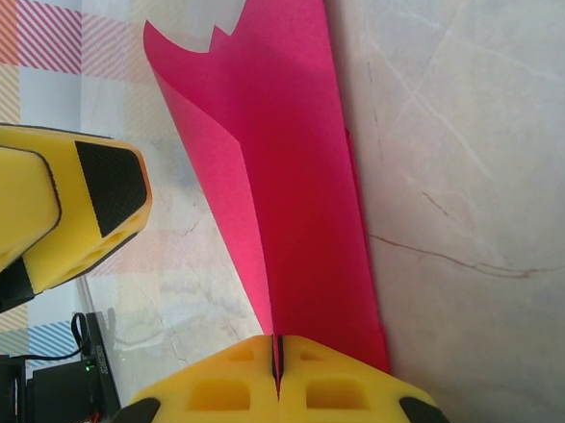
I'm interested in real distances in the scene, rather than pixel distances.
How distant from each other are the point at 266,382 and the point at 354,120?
58 mm

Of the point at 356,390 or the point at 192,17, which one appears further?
the point at 192,17

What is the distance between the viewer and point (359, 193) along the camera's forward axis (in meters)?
0.086

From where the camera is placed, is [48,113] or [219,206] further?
[48,113]

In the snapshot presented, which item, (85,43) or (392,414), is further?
(85,43)

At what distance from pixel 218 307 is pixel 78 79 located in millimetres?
526

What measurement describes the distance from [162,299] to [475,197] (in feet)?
0.631

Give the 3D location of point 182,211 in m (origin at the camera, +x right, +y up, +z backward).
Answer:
(-0.049, 0.000, -0.185)

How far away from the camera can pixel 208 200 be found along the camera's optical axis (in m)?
0.145

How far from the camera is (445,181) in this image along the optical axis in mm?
68

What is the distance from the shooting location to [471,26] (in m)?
0.064

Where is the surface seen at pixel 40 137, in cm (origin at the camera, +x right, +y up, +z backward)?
(-7.2, 2.2, -10.9)

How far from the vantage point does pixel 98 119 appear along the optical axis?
39.5 cm

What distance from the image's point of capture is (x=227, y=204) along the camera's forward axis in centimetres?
13.2

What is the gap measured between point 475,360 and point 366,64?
6.2 cm

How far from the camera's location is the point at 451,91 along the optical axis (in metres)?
0.067

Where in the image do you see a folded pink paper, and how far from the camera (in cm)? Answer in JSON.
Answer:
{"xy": [296, 223], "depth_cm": 9.7}

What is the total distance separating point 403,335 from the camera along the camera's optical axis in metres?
0.077
